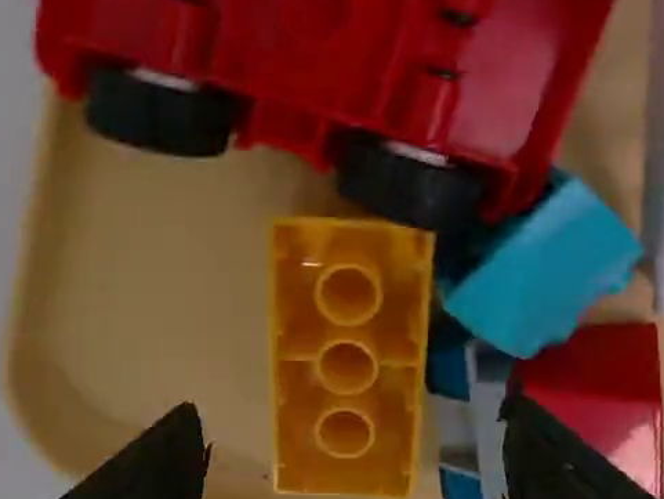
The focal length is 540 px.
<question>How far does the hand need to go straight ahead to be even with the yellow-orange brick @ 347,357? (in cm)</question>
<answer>2.3 centimeters.</answer>
